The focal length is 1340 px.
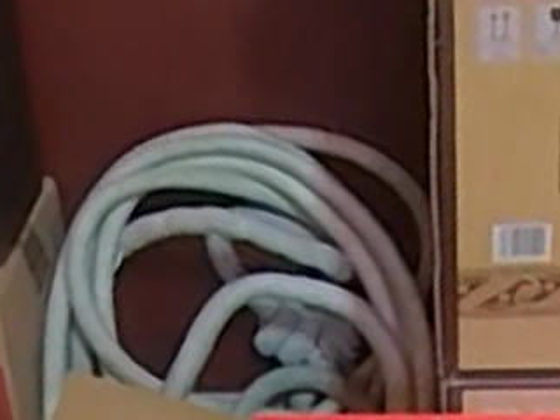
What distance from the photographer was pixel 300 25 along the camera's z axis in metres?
1.345

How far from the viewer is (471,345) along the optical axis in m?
1.000

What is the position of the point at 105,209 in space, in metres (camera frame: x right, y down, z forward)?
(-0.169, -0.001, 1.291)

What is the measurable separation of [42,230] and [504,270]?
1.827 feet

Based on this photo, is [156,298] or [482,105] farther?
[156,298]

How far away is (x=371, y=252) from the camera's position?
4.368ft

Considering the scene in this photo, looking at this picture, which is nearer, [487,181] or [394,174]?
[487,181]

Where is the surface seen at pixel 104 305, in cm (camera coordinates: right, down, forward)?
(-17.1, 9.3, 129.3)

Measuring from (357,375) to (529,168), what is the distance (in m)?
0.546

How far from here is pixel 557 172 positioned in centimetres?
93.0

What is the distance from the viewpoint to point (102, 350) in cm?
128.8

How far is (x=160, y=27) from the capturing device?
4.704 feet

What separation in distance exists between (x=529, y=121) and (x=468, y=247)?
0.103m

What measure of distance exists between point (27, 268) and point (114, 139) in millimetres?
254

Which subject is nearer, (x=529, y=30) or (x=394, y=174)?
(x=529, y=30)

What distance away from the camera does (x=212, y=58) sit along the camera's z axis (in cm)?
142.8

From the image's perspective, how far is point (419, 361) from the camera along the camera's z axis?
1.273m

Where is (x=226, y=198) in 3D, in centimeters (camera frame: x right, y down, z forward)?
(-5.3, -1.1, 131.9)

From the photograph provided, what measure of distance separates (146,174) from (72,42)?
265 mm

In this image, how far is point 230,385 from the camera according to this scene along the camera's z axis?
1479 mm

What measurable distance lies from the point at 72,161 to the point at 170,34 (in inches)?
8.01
